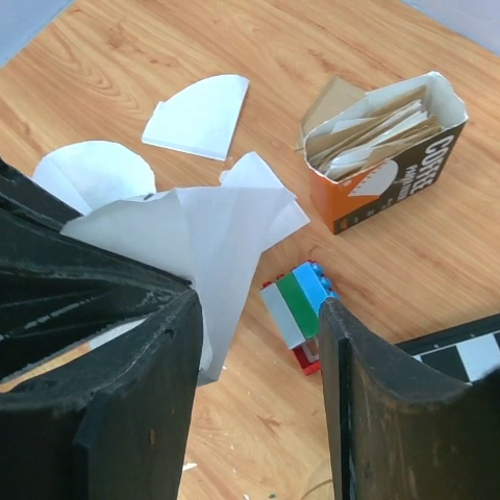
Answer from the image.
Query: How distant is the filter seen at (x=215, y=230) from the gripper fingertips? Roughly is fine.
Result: 28 millimetres.
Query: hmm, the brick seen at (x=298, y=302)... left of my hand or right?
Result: Right.
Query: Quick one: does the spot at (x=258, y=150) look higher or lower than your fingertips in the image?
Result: Higher.
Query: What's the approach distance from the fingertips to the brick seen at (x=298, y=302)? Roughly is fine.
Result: 151 millimetres.
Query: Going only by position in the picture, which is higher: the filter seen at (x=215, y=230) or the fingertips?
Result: The filter seen at (x=215, y=230).
